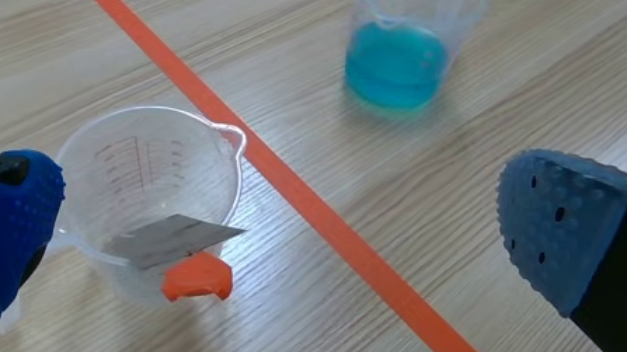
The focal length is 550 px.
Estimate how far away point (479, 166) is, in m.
0.398
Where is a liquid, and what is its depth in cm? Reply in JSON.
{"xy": [396, 66], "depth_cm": 39.6}
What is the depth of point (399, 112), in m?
0.428
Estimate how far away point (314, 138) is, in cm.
40.8
